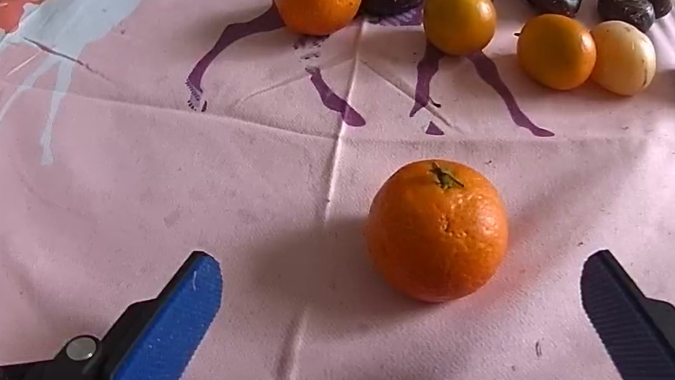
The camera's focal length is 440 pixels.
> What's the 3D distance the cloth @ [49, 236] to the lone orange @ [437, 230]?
About 0.159 meters.
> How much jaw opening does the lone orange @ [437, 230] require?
Somewhere near 0.044 meters.
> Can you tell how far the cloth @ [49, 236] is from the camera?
I'd estimate 0.137 meters.
